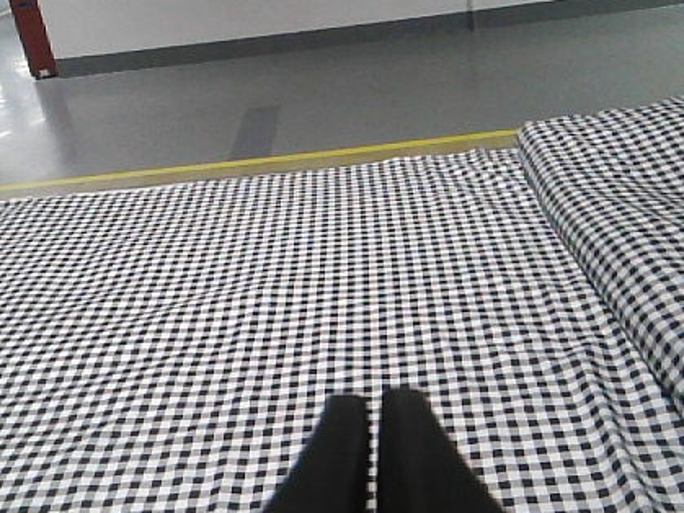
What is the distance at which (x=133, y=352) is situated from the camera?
102.0cm

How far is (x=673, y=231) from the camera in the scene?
3.125 feet

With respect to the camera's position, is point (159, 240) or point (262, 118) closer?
point (159, 240)

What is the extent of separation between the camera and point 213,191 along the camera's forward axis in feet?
4.864

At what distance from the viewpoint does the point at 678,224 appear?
0.975m

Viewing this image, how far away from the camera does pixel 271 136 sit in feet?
10.719

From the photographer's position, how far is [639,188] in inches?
43.75

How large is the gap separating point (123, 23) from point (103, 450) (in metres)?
4.027

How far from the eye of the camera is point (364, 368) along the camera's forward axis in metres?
0.916

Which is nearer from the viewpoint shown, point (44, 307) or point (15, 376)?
point (15, 376)

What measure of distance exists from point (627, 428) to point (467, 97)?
2.757m

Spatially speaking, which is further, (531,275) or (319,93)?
(319,93)

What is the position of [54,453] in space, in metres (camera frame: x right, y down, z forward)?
(-0.298, 0.204, 0.862)

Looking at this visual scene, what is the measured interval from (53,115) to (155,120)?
0.635 m

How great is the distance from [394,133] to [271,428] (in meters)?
2.359

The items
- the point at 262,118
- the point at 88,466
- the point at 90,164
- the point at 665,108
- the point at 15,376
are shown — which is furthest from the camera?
the point at 262,118

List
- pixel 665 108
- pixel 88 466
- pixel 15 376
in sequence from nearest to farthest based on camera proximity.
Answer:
1. pixel 88 466
2. pixel 15 376
3. pixel 665 108

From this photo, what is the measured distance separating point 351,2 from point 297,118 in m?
1.292

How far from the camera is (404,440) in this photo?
0.108 metres

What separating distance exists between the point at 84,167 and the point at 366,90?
126.0 cm

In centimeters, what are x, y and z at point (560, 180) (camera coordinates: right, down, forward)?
(32.2, -11.2, 118.4)

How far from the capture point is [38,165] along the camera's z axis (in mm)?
3322

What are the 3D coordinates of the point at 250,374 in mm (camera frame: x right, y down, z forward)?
(-105, 136, 937)
